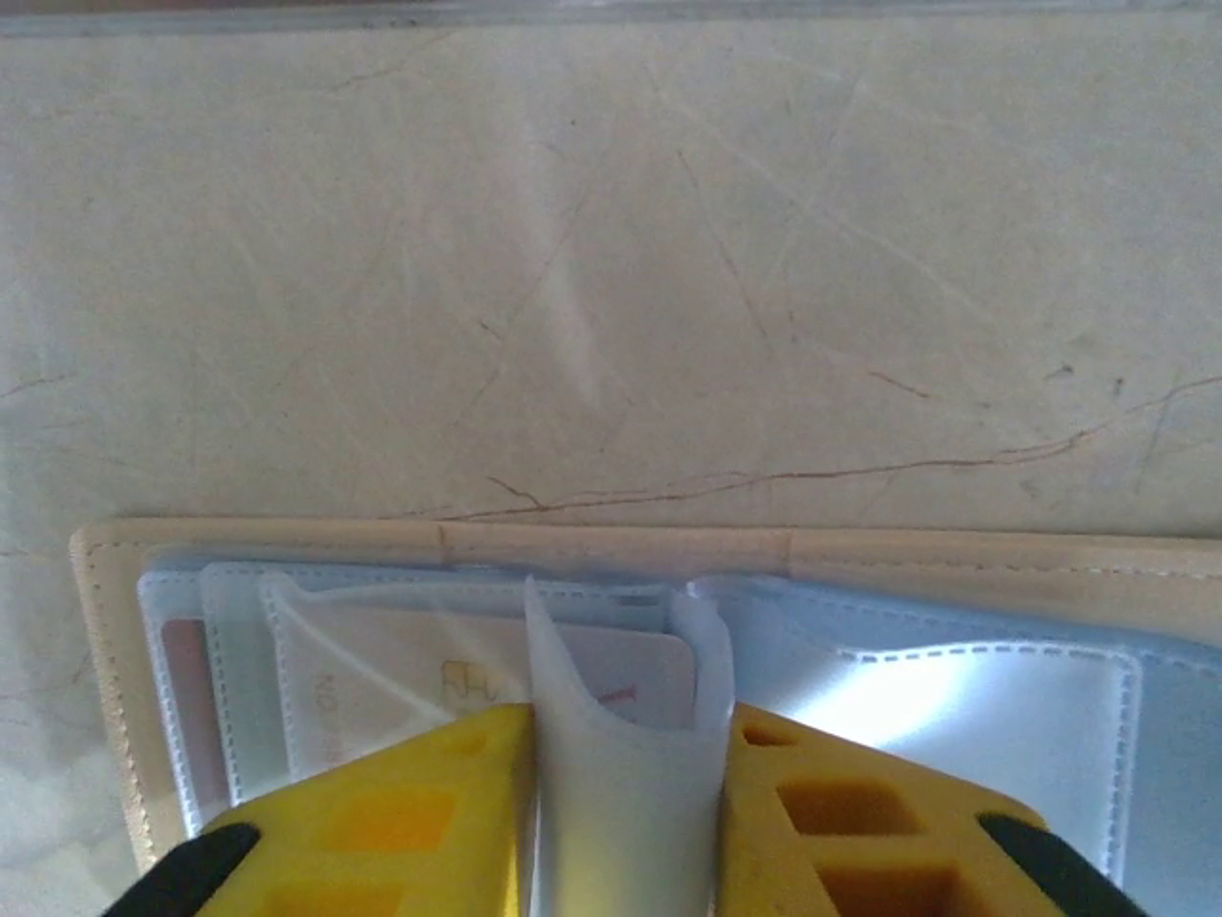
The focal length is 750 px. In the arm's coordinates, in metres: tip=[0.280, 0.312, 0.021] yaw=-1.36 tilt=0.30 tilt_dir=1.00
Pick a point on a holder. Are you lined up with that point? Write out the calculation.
Holder: at (955, 681)
Spot straight below the gripper: (614, 744)
Gap right in the image: about 0.038 m
Gap up in the image: about 0.011 m
Image right, in the arm's axes = (cos(yaw), sin(yaw)) = (cos(-1.36), sin(-1.36)) = (0.209, -0.978)
Image up, in the arm's axes = (-sin(yaw), cos(yaw)) = (0.978, 0.209)
Move = gap right * image right + gap up * image up = 0.038 * (0.209, -0.978) + 0.011 * (0.978, 0.209) = (0.019, -0.035) m
Goal = tip + move = (0.280, 0.312) + (0.019, -0.035) = (0.299, 0.277) m
Distance to move = sqrt(0.019^2 + (-0.035)^2) = 0.040 m
Lined up (within 0.02 m)? 0.040 >= 0.02, so no
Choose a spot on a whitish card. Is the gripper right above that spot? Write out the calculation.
Whitish card: at (640, 671)
Spot straight below the gripper: (614, 744)
Gap right in the image: about 0.003 m
Gap up in the image: about 0.010 m
Image right, in the arm's axes = (cos(yaw), sin(yaw)) = (cos(-1.36), sin(-1.36)) = (0.209, -0.978)
Image up, in the arm's axes = (-sin(yaw), cos(yaw)) = (0.978, 0.209)
Move = gap right * image right + gap up * image up = 0.003 * (0.209, -0.978) + 0.010 * (0.978, 0.209) = (0.010, -0.001) m
Goal = tip + move = (0.280, 0.312) + (0.010, -0.001) = (0.290, 0.311) m
Distance to move = sqrt(0.010^2 + (-0.001)^2) = 0.010 m
Lined up (within 0.02 m)? 0.010 < 0.02, so yes
